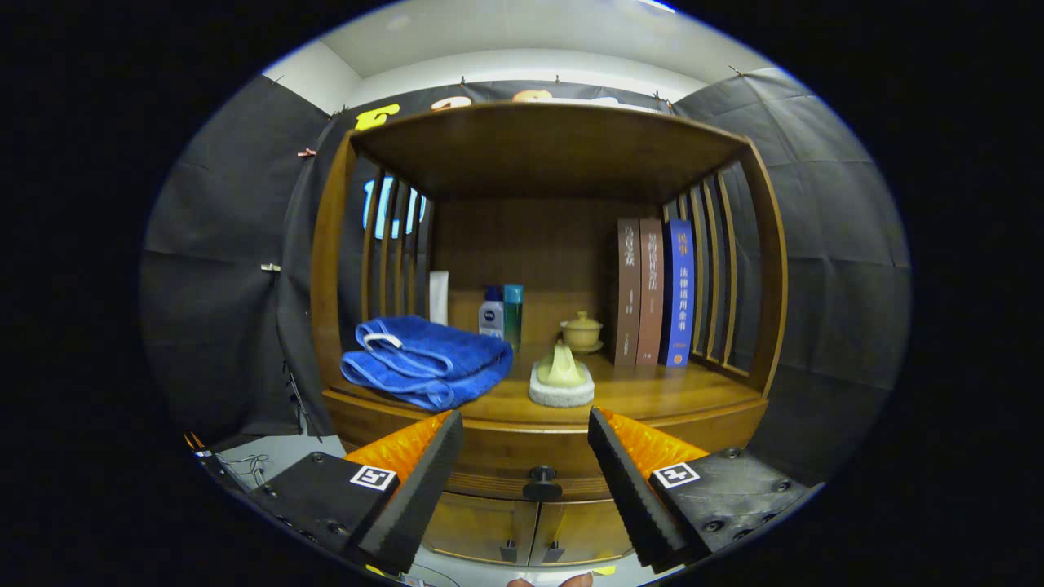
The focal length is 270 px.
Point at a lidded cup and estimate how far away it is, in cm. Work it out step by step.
Position in the image: (581, 333)
Edge pixels: (560, 332), (600, 332)
Size in pixels = 600 − 560 = 40 px
Actual size ≈ 7.5 cm
Depth = focal length × actual size / size in pixels = 270 × 7.5 / 40 = 50.6 cm
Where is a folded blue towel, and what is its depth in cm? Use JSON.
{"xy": [424, 359], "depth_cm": 28.3}
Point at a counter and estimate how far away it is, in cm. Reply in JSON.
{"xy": [652, 400], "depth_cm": 26.6}
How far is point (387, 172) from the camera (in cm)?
35.0
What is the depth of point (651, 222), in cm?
39.0
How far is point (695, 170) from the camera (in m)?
0.326
